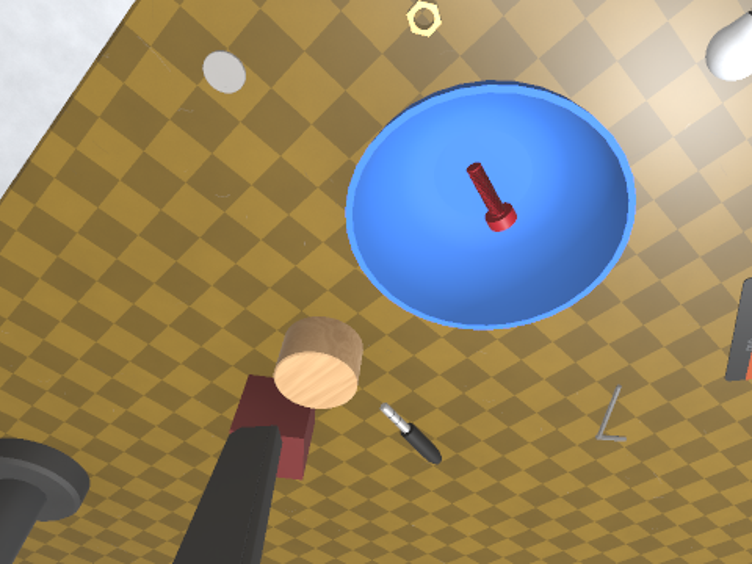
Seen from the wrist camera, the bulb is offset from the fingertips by 107 millimeters to the right.
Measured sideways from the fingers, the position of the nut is 21 millimeters to the left.
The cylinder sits 249 millimeters from the gripper's fingertips.
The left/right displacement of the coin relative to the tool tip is 108 millimeters to the left.
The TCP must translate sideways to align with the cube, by 108 millimeters to the left.
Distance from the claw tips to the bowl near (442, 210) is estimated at 210 millimeters.
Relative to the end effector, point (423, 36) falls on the left.
